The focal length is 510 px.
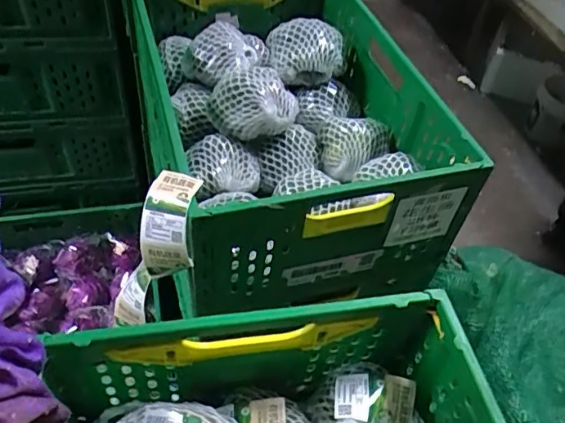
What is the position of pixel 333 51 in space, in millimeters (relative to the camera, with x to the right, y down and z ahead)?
(92, -290, 926)

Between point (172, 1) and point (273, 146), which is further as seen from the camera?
point (172, 1)

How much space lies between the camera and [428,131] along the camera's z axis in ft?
2.51

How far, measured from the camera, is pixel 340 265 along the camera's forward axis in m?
0.72

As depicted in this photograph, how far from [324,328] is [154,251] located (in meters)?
0.22

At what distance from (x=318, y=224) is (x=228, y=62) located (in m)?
0.39

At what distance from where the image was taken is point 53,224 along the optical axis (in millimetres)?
1436

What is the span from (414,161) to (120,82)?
0.79m

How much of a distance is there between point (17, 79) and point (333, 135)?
0.80 metres

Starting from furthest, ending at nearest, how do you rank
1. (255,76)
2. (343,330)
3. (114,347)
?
1. (255,76)
2. (343,330)
3. (114,347)

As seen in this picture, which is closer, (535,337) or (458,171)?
(458,171)

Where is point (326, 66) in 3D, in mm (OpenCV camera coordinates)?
(79, -260, 917)

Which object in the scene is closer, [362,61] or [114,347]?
[114,347]

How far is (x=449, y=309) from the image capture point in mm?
503

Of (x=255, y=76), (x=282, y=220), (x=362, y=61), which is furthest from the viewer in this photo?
(x=362, y=61)

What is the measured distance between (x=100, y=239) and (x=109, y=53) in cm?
52.4

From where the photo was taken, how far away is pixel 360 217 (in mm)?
650

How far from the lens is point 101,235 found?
1.44 meters

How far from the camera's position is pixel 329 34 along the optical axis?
0.95 metres

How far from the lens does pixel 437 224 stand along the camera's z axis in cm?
71.4

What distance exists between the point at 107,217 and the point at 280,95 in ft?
2.72

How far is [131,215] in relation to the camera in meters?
1.43

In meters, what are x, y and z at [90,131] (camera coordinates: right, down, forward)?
(-0.494, -0.205, 1.315)
